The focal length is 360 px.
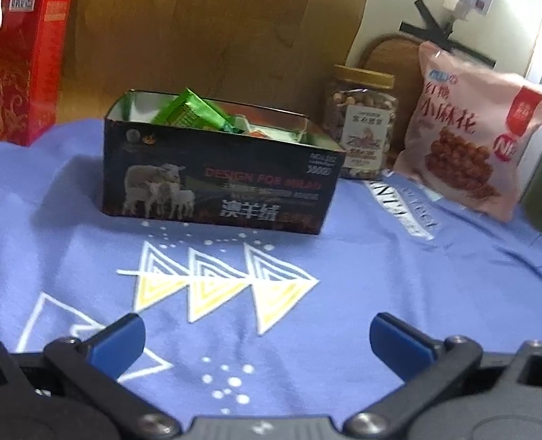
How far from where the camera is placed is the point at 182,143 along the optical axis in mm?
267

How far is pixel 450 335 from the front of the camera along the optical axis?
257 millimetres

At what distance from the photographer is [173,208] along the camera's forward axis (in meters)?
0.294

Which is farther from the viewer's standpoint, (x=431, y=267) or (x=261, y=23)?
(x=261, y=23)

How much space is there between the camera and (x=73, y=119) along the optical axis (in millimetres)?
453

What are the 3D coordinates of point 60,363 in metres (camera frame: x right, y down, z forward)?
(-0.050, 0.034, 0.070)

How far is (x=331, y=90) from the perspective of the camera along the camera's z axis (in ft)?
1.574

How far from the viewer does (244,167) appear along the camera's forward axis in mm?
289

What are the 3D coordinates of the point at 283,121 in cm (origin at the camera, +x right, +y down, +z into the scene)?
(1.5, -11.4, 40.4)

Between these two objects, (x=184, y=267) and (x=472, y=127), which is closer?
(x=184, y=267)

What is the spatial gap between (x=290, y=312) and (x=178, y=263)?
0.090 metres

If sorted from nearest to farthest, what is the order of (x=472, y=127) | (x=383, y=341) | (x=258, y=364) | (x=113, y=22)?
(x=383, y=341) < (x=258, y=364) < (x=113, y=22) < (x=472, y=127)

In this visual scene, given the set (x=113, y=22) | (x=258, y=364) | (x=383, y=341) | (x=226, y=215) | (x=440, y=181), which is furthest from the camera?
(x=440, y=181)

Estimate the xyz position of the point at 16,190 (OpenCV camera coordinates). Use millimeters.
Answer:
(-235, -29, 271)

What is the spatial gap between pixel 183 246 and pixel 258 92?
330mm

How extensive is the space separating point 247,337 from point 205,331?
2.7cm

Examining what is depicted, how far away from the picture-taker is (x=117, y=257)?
244 mm

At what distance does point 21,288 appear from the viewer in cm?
18.9

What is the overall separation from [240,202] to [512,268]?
1.173 feet

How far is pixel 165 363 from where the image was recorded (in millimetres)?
185

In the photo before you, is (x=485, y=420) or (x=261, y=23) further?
(x=261, y=23)

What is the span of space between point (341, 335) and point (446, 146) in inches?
15.52

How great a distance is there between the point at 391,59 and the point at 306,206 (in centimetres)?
35.2
